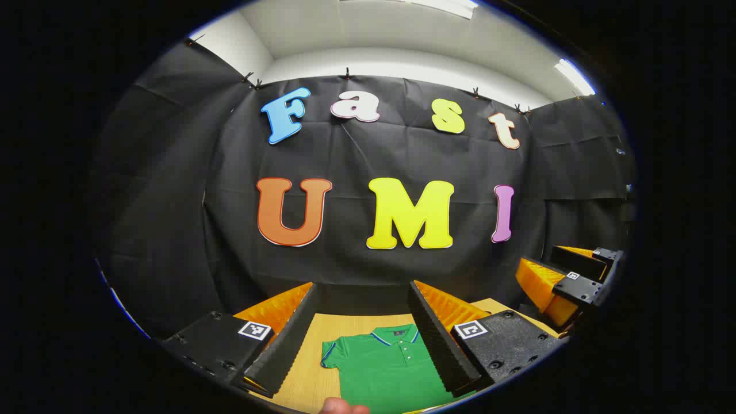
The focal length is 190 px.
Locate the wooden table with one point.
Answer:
[310, 379]

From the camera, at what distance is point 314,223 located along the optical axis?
618 millimetres

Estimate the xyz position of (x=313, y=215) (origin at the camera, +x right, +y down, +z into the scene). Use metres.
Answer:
(-0.182, 0.018, 0.619)

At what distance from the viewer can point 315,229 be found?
0.617 meters

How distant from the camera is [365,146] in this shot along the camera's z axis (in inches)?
24.82

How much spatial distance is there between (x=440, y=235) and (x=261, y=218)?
2.200 ft

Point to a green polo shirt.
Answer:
(384, 368)

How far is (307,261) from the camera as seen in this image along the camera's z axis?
1.994 feet

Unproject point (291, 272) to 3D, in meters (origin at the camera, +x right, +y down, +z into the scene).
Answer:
(-0.272, 0.255, 0.601)

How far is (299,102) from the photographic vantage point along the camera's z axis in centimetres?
60.3

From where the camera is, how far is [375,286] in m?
0.618

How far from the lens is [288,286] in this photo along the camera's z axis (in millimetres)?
598

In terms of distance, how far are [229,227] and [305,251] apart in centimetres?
32.3

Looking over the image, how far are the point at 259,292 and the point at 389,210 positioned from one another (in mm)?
644

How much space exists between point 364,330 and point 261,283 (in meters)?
0.442

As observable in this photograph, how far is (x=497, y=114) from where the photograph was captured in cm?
65.2
